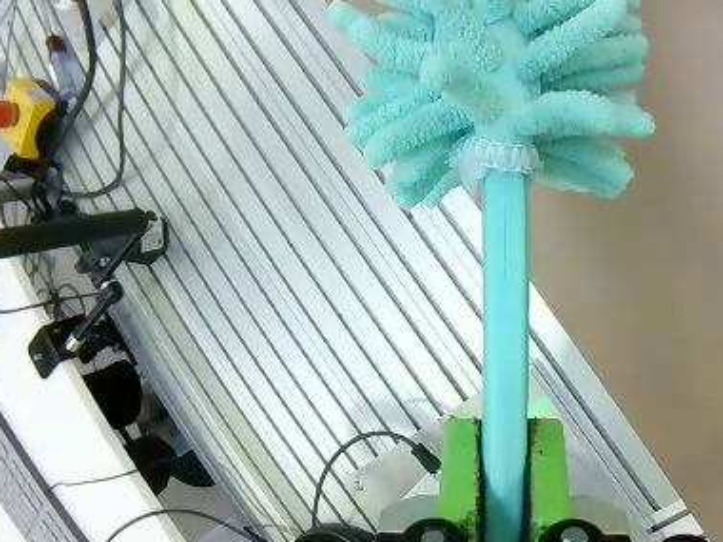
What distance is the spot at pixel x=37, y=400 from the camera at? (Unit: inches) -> about 30.1 inches
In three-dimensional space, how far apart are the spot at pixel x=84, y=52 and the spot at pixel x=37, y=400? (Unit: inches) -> about 16.4 inches
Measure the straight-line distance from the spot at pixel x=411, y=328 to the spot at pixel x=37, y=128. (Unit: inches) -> about 20.9 inches
